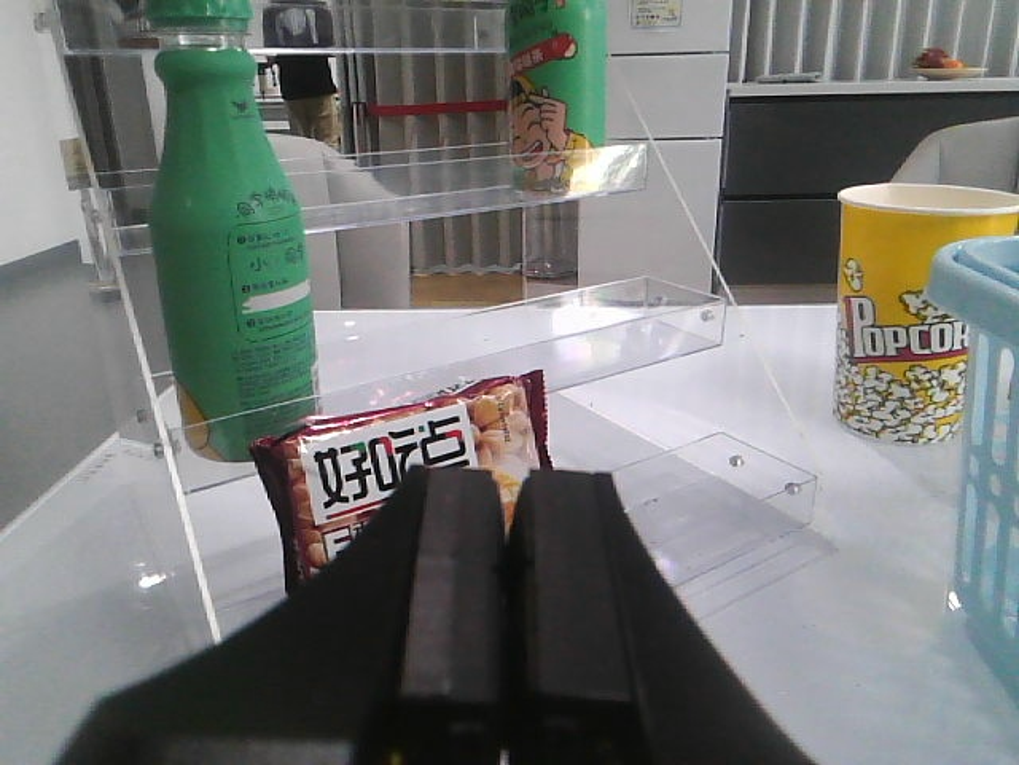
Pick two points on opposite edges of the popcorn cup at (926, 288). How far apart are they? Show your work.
Actual span ≈ 19.5 cm
Edges: (922, 442), (929, 186)
Span in the image = √((929 - 922)² + (442 - 186)²) = 256 px
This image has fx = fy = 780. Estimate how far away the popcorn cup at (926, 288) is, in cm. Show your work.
Distance = focal length × actual span / span in the image = 780 × 19.5 / 256 = 59.4 cm
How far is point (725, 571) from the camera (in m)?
0.45
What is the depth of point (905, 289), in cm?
54.2
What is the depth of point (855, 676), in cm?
36.7
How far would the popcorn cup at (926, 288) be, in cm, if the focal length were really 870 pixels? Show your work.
Distance = focal length × actual span / span in the image = 870 × 19.5 / 256 = 66.3 cm
